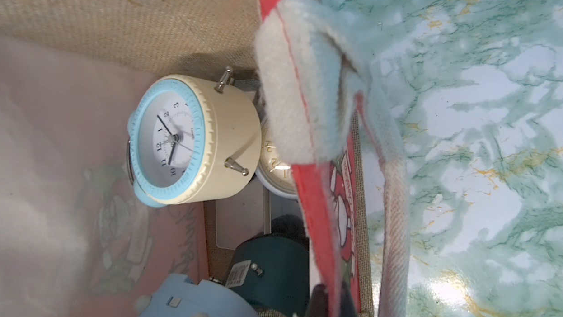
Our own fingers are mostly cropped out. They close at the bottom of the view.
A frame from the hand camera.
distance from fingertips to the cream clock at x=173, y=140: 14.4cm
